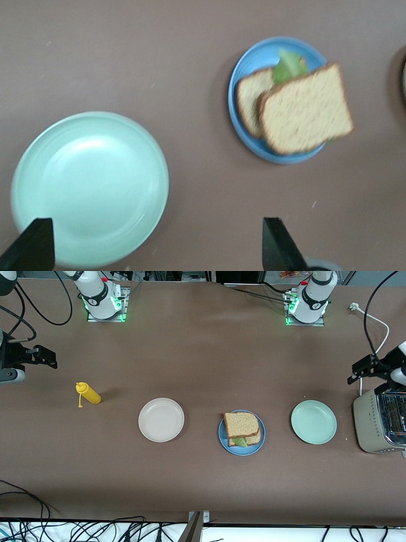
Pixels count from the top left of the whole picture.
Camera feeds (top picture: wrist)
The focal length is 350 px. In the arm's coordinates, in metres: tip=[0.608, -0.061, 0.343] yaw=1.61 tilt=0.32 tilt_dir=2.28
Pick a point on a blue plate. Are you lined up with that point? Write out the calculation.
Blue plate: pixel (251, 62)
Where the gripper would land: (114, 162)
Gap right in the picture ≈ 0.220 m
Gap up in the picture ≈ 0.151 m
Picture right, in the arm's axes = (cos(yaw), sin(yaw)) = (cos(1.61), sin(1.61)) = (-0.039, 0.999)
Picture up, in the arm's axes = (-sin(yaw), cos(yaw)) = (-0.999, -0.039)
Move = gap right · picture right + gap up · picture up = 0.220 · (-0.039, 0.999) + 0.151 · (-0.999, -0.039) = (-0.159, 0.214) m
New position = tip + move = (0.608, -0.061) + (-0.159, 0.214) = (0.449, 0.153) m
Length of the move = √((-0.159)² + 0.214²) = 0.267 m
Lined up (within 0.02 m)? 0.267 ≥ 0.02, so no
